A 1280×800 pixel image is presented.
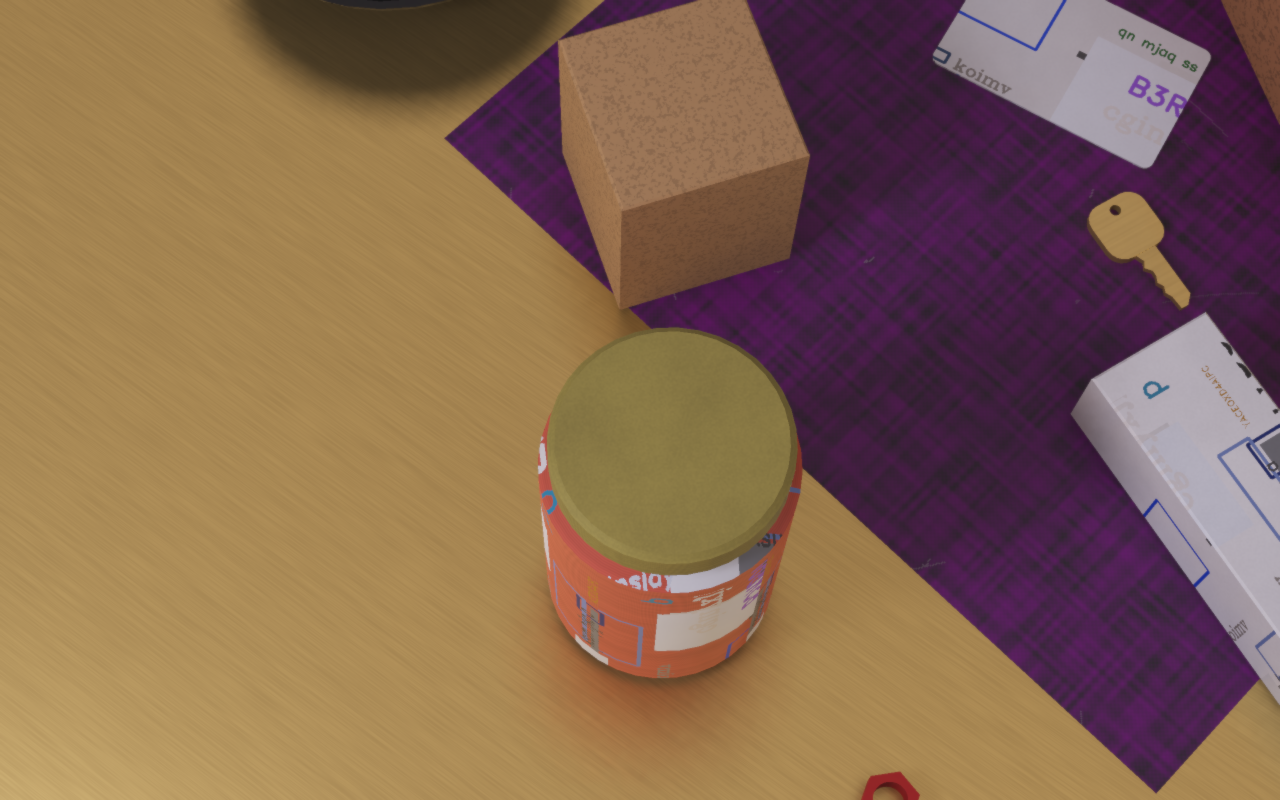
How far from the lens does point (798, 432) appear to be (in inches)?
27.00

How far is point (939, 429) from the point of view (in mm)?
687

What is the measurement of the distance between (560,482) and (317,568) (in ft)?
0.491

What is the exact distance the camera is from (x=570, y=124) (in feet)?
2.229

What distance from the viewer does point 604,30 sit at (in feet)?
2.132

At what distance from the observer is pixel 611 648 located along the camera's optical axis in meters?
0.629

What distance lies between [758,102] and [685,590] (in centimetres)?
16.8

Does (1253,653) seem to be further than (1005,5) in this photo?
No

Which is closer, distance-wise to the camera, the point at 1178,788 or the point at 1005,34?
the point at 1178,788

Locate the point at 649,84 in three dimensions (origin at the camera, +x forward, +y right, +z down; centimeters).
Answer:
(64.3, 0.3, -9.8)

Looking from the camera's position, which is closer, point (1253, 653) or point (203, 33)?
point (1253, 653)

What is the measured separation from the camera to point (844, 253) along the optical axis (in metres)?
0.709

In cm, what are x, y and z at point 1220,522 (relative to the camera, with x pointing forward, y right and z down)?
(64.2, 18.0, 3.8)

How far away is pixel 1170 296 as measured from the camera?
703 millimetres

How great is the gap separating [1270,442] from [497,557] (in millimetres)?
248

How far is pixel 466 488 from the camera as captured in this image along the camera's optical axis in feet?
2.222

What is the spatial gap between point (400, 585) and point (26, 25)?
0.816ft
